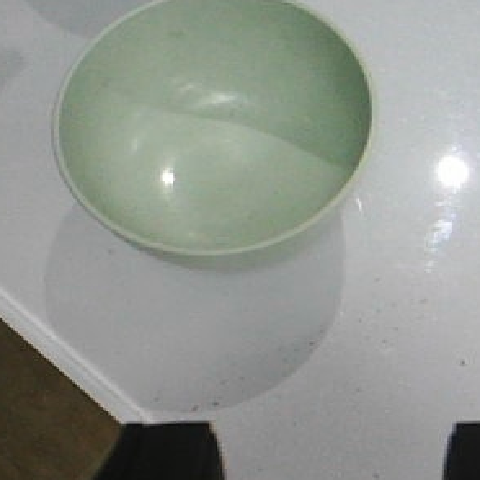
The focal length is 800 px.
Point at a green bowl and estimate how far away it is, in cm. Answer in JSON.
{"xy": [213, 115], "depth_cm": 40.1}
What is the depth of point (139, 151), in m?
0.38
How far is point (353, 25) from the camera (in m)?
0.43
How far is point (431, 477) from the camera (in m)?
0.33
